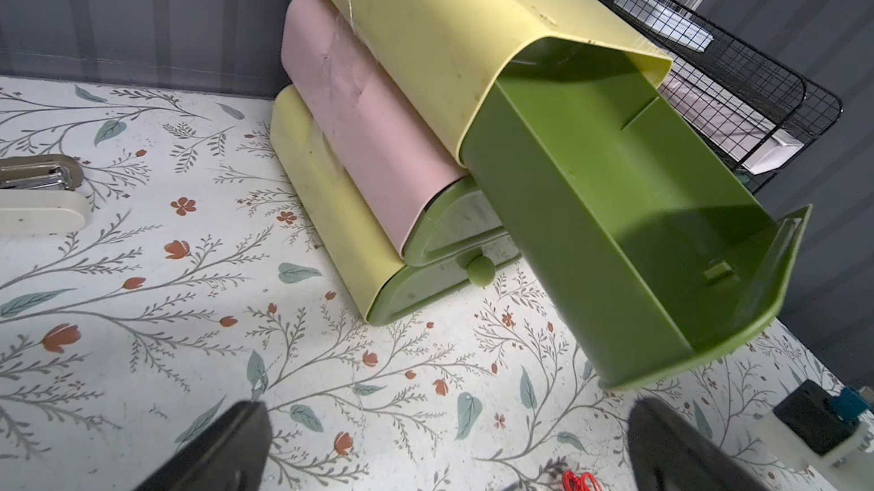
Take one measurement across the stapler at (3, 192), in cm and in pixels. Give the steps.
Real span: about 4.5 cm
Endpoints: (1, 159), (7, 235)
Span in pixels = sqrt((7 - 1)^2 + (235 - 159)^2) = 76 px
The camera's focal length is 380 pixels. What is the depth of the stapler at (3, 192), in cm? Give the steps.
Depth = focal length * real span / span in pixels = 380 * 4.5 / 76 = 22.5 cm
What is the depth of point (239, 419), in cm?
8.5
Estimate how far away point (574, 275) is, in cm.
14.5
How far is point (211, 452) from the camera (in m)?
0.074
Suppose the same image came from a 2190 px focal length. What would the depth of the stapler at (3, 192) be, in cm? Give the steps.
Depth = focal length * real span / span in pixels = 2190 * 4.5 / 76 = 129.7 cm
